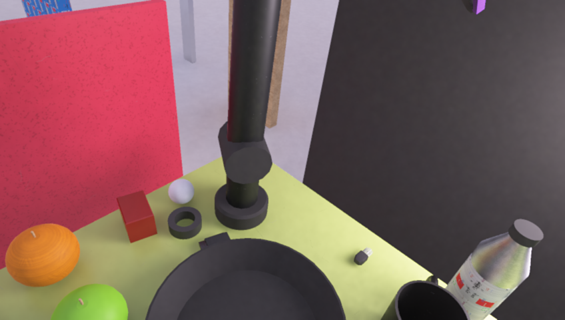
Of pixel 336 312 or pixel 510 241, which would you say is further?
pixel 336 312

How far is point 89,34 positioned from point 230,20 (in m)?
1.600

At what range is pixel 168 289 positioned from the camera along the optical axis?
440 mm

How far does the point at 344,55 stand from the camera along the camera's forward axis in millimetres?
804

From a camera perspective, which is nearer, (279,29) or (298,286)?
(298,286)

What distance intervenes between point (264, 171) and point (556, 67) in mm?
490

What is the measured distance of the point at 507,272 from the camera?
15.63 inches

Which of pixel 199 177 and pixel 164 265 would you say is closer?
pixel 164 265

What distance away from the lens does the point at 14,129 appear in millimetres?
664

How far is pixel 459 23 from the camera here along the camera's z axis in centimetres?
61.6

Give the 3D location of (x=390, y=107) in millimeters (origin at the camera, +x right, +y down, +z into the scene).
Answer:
(244, -119, 778)

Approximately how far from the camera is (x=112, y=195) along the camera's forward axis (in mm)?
919

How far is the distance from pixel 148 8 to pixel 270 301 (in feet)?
2.096

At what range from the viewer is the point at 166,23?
783 mm

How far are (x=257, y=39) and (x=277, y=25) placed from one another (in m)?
0.031

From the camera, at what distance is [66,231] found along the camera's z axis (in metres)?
0.462

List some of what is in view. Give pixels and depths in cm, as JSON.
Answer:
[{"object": "bottle", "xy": [495, 269], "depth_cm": 40.3}, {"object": "mug", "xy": [425, 303], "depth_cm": 44.1}, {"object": "ball", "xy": [181, 191], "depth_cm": 57.3}, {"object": "plug", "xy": [362, 256], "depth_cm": 54.0}]

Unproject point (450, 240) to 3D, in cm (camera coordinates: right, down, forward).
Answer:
(39.6, 19.0, 81.6)
